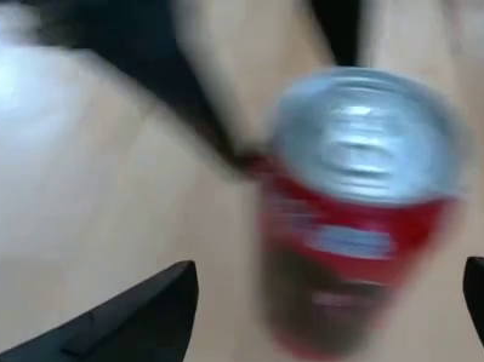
<question>From where the fingers are now, what move reaches the red can? Give all three directions.</question>
<answer>right by 0.4 in, up by 1.1 in, forward by 0.8 in</answer>
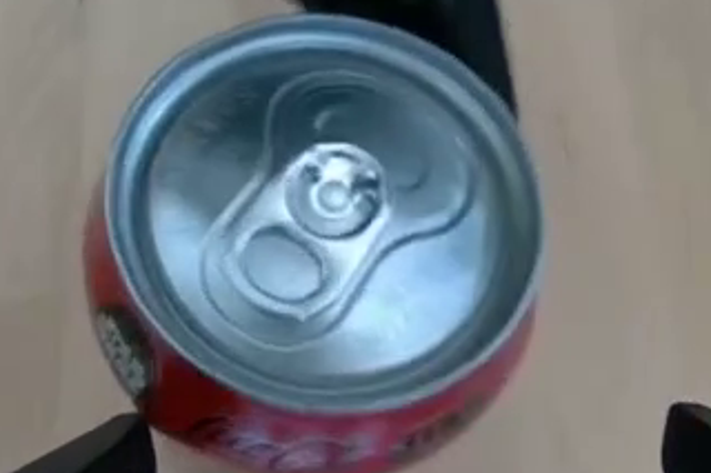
<question>From where the fingers are now, what move reaches the red canned beverage? Give all three directions.</question>
<answer>left by 0.6 in, up by 1.2 in, forward by 0.1 in</answer>
